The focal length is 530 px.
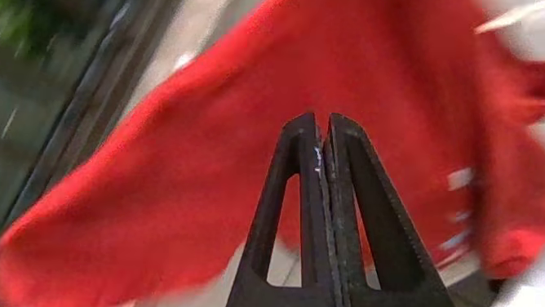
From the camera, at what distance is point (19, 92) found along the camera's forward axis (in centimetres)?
90.4

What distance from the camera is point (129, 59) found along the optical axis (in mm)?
953

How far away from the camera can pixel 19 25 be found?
0.868m

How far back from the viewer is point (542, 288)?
0.661 meters

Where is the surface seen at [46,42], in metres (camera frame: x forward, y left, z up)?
(0.902, 0.384, 0.190)

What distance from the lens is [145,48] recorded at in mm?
970

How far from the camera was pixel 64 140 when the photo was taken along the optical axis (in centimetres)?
95.5

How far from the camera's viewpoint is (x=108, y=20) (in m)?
0.950

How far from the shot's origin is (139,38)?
953mm

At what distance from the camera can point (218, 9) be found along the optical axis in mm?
970

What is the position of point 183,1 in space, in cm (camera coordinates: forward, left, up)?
(99.8, 16.6, 28.7)

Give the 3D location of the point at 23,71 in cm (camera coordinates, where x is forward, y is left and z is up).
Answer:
(89.6, 42.2, 13.9)
